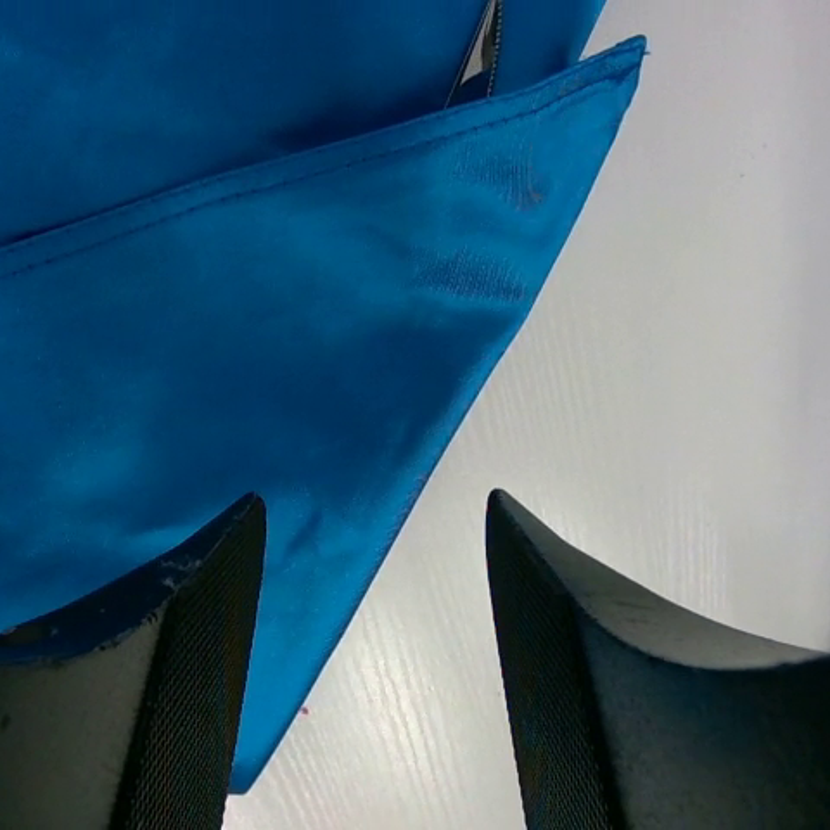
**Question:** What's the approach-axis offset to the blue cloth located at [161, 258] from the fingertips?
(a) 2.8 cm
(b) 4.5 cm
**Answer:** (b) 4.5 cm

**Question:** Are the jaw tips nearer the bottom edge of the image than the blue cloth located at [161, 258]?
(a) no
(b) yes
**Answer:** (b) yes

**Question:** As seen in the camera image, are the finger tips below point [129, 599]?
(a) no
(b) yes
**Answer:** (a) no

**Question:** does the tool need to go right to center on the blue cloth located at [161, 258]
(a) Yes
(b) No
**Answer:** (b) No

